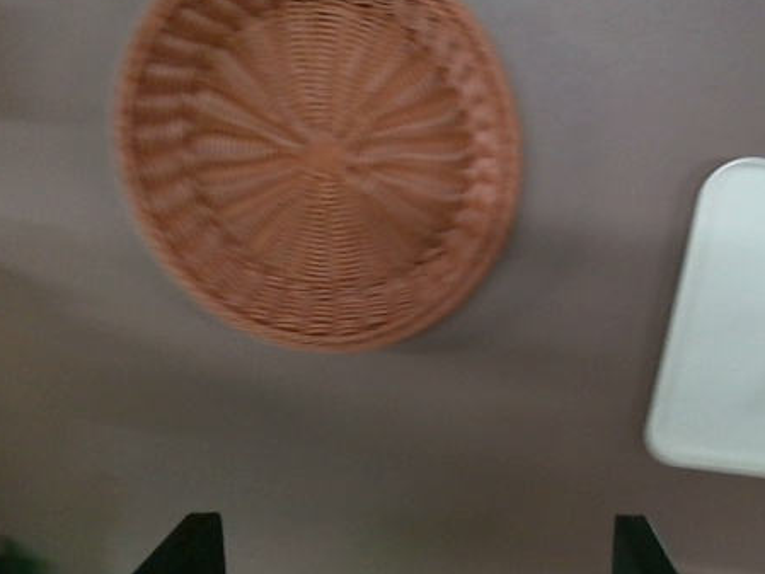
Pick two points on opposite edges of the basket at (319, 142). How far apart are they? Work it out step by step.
Physical size ≈ 28.9 cm
Edge pixels: (118, 141), (520, 141)
Size in pixels = 520 - 118 = 402 px
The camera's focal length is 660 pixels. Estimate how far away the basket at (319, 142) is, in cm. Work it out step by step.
Depth = focal length × physical size / size in pixels = 660 × 28.9 / 402 = 47.4 cm
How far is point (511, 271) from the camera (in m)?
0.544
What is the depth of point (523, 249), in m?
0.537
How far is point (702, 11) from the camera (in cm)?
47.2
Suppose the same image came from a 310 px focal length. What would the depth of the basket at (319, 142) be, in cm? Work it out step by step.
Depth = focal length × physical size / size in pixels = 310 × 28.9 / 402 = 22.3 cm
